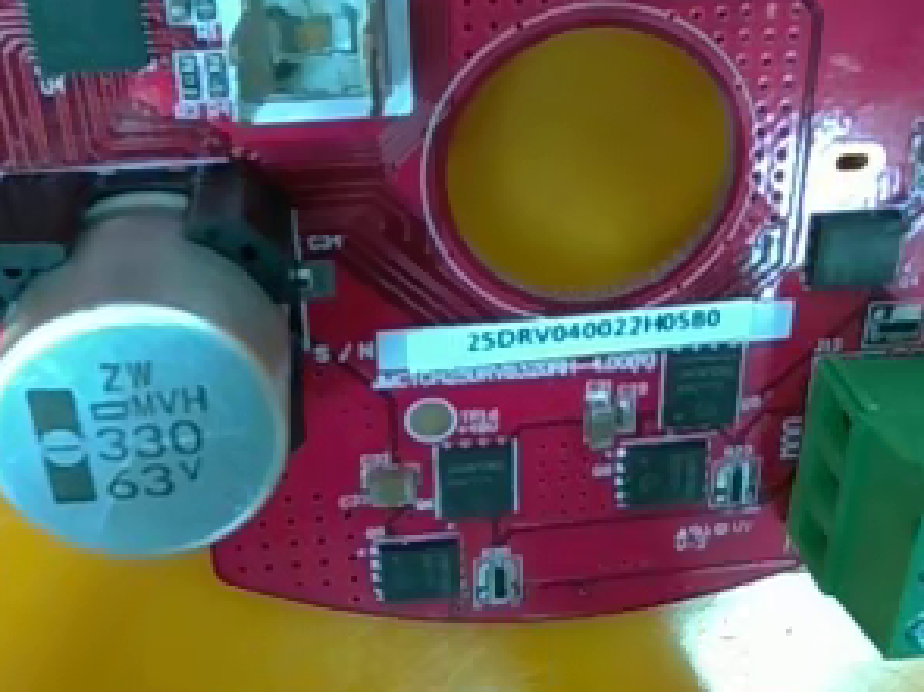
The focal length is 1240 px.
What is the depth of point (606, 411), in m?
0.084
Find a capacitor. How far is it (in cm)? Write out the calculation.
Position in the image: (145, 389)
Edges: (38, 523), (246, 276)
Apparent size = √((246 - 38)² + (523 - 276)²) = 323 px
True size ≈ 1.7 cm
Depth = focal length · true size / apparent size = 1240 · 1.7 / 323 = 6.5 cm
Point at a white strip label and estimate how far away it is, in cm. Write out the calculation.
Position in the image: (537, 339)
Edges: (377, 356), (795, 319)
Apparent size = √((795 - 377)² + (356 - 319)²) = 420 px
True size ≈ 2.8 cm
Depth = focal length · true size / apparent size = 1240 · 2.8 / 420 = 8.3 cm
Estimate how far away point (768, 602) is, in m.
0.096
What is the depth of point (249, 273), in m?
0.067
